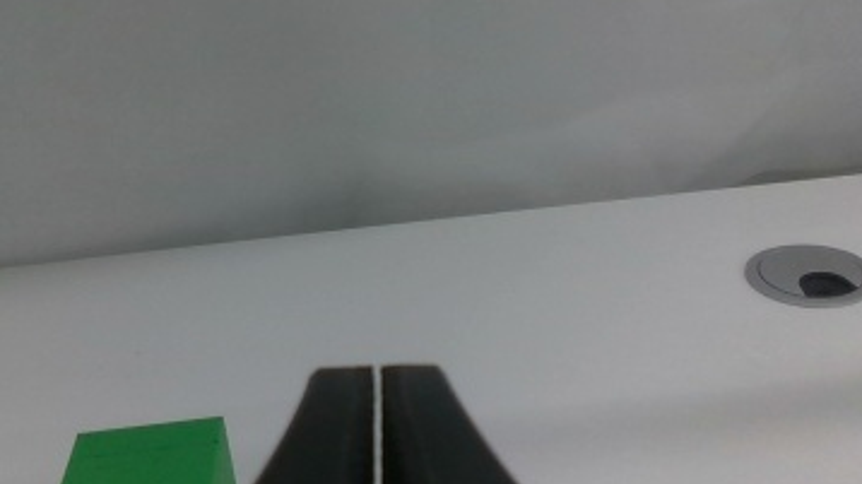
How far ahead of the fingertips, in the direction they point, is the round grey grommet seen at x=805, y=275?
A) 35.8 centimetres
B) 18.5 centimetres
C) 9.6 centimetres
A
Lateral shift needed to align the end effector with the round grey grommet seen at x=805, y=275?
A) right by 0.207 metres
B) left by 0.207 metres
A
